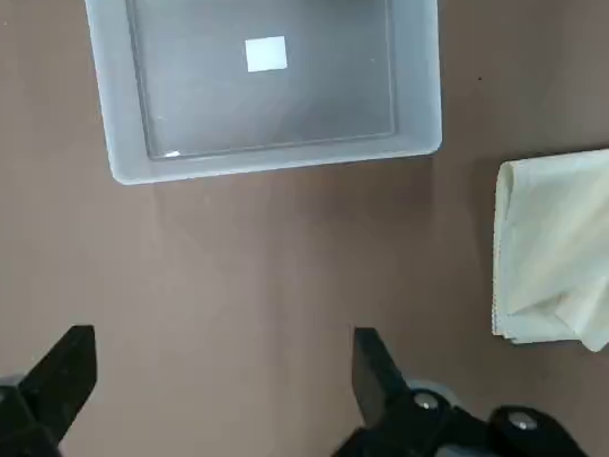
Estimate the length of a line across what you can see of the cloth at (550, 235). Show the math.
True size ~ 23.0 cm
Opposite edges: (550, 157), (550, 340)
Size in pixels = 340 - 157 = 183 px
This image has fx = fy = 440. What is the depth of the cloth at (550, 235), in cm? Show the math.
Depth = focal length * true size / size in pixels = 440 * 23.0 / 183 = 55.3 cm
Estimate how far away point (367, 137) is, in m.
0.524
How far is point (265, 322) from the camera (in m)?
0.562
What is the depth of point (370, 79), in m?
0.513
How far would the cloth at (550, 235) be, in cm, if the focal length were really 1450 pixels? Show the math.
Depth = focal length * true size / size in pixels = 1450 * 23.0 / 183 = 182.2 cm
